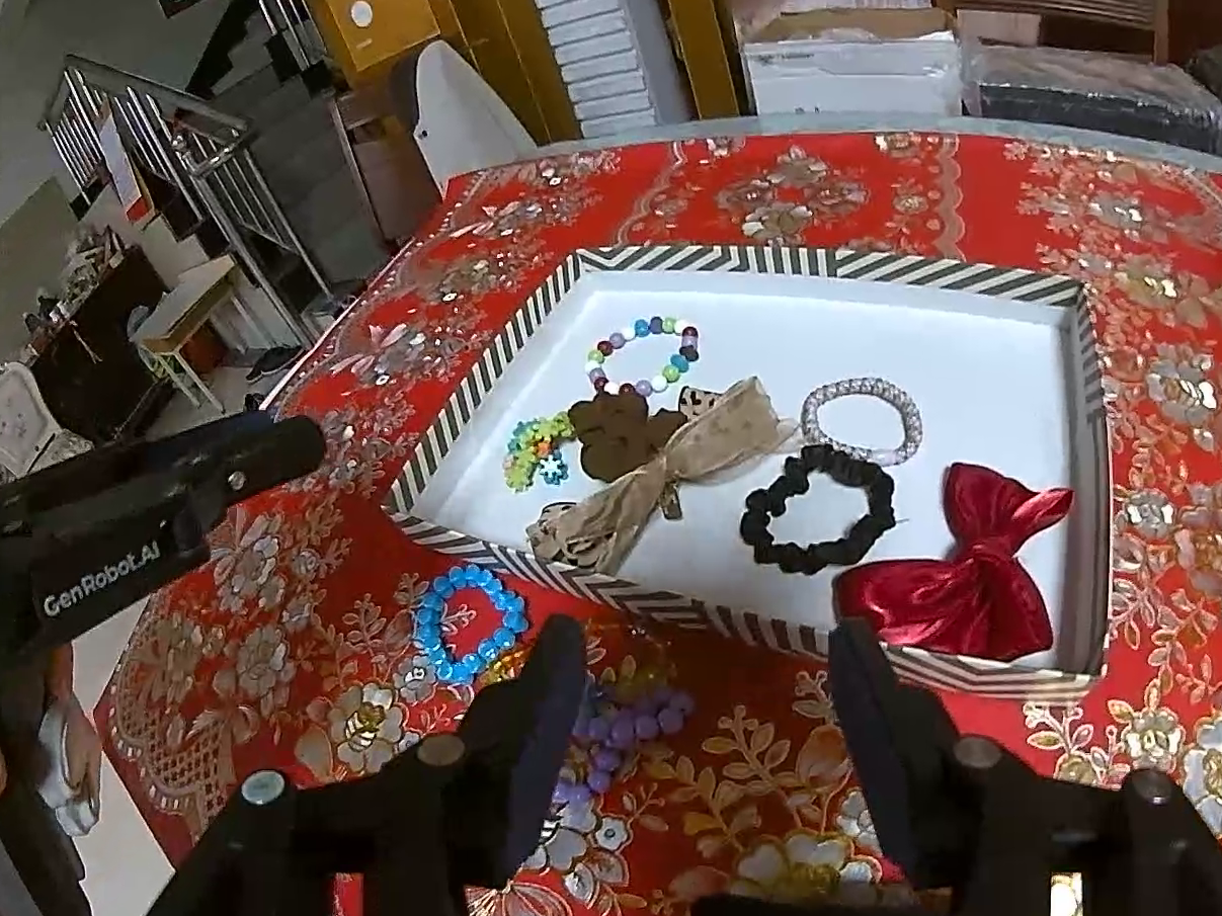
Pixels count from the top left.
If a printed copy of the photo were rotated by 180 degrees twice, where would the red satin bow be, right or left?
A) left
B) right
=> B) right
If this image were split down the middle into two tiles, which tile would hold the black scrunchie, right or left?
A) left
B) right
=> B) right
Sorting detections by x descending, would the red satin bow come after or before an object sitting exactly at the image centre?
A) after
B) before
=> B) before
